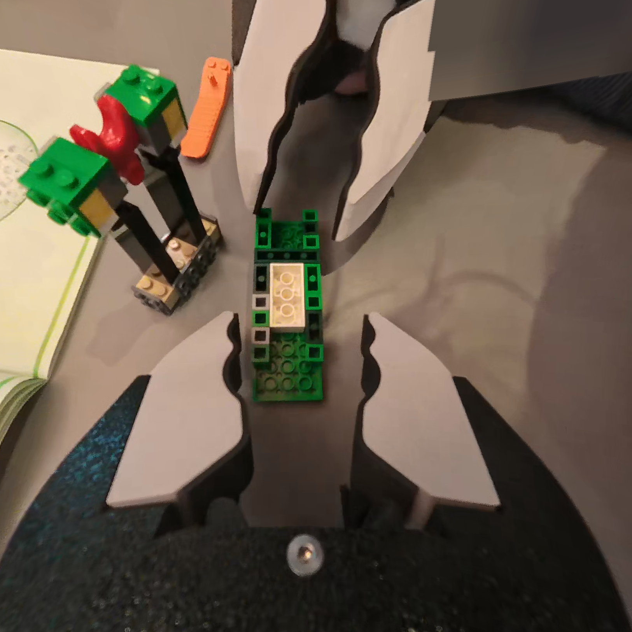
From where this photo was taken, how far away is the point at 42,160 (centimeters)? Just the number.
8.3
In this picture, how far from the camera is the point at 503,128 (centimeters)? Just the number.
22.5
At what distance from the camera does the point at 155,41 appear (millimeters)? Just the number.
223
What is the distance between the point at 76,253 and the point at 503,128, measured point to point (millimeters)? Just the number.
274
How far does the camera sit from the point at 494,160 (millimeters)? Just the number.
214
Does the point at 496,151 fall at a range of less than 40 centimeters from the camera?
yes
